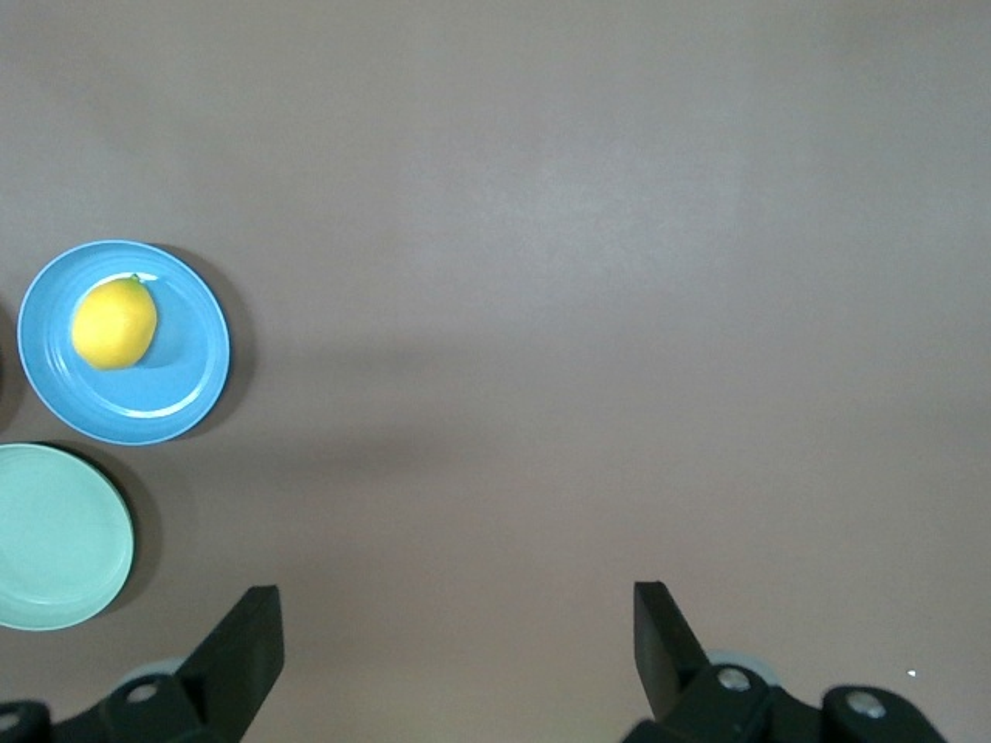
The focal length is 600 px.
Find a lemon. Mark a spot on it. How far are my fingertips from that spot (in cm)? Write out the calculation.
Where the fingertips would meet: at (460, 592), depth ~ 16.4 cm
Lemon: at (115, 321), depth ~ 53.6 cm
Forward = object depth - fingertip depth = 53.6 - 16.4 = 37.2 cm
Right of the fingertips ~ -33.6 cm
Down from the fingertips ~ -10.7 cm
Straight-line distance = sqrt(forward**2 + right**2 + down**2) = sqrt(37.2**2 + (-33.6)**2 + (-10.7)**2) = 51.3 cm
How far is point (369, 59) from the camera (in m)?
0.56
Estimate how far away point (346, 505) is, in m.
0.64
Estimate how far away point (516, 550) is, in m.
0.64
